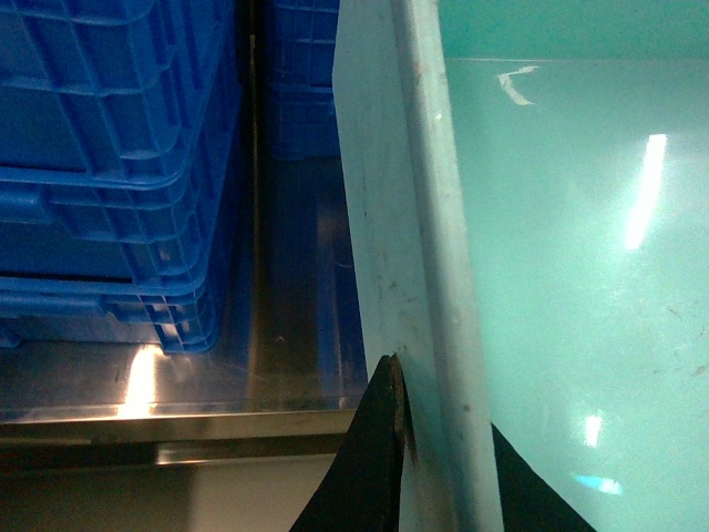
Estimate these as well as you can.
what is distance of the spot at (x=234, y=314) to the camera
A: 63 cm
B: 90 cm
Answer: A
Can you tell how far the spot at (x=274, y=366) is from the camera?
A: 62 cm
B: 117 cm
C: 223 cm
Answer: A
I need to know: is the spot at (x=413, y=440) nearer the camera than the spot at (x=186, y=297) is?
A: Yes
B: No
Answer: A
Of the spot at (x=133, y=59) and the spot at (x=563, y=224), which sits deeper in the scene?
A: the spot at (x=563, y=224)
B: the spot at (x=133, y=59)
Answer: B
What's the depth to the spot at (x=18, y=21)?
A: 49 cm
B: 25 cm
C: 13 cm
Answer: B
Give an estimate of the distance between the spot at (x=186, y=297) and the spot at (x=563, y=224).
A: 19 cm
B: 191 cm
C: 41 cm
D: 89 cm
Answer: C
Tell me how far it is between the spot at (x=413, y=440) and the spot at (x=274, y=366).
A: 55 cm
B: 29 cm
Answer: A
